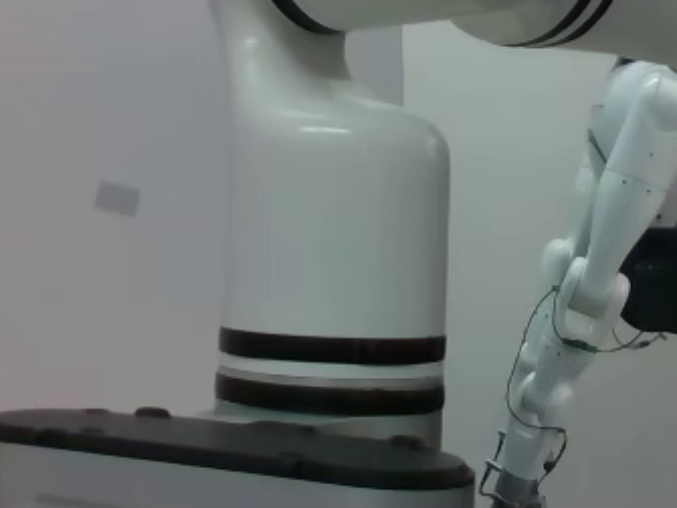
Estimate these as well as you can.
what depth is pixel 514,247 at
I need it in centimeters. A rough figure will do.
265 centimeters
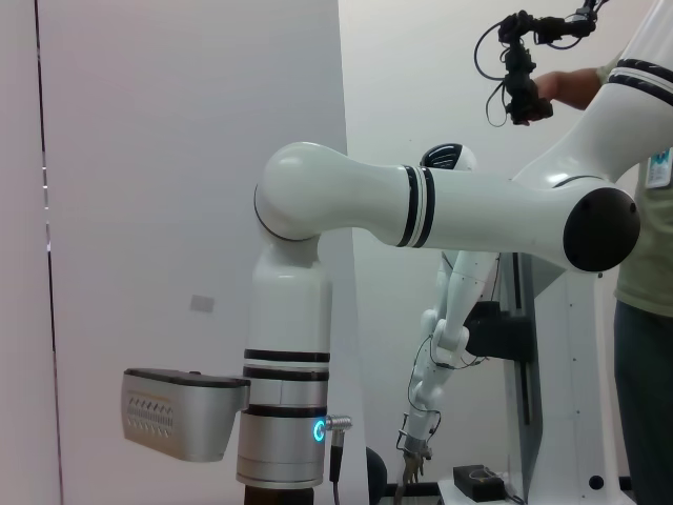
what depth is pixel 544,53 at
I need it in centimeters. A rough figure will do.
261 centimeters
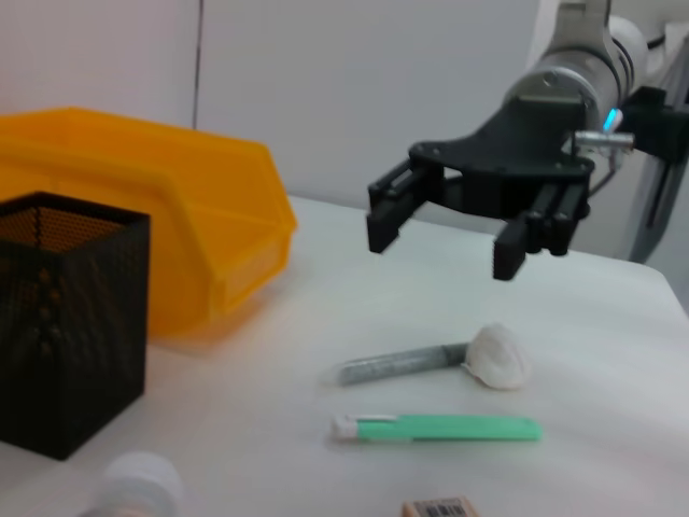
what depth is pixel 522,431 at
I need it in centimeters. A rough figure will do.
38 centimeters
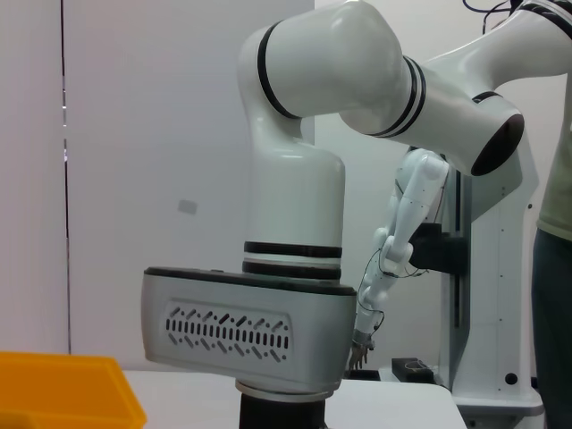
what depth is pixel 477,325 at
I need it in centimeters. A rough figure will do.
200 centimeters
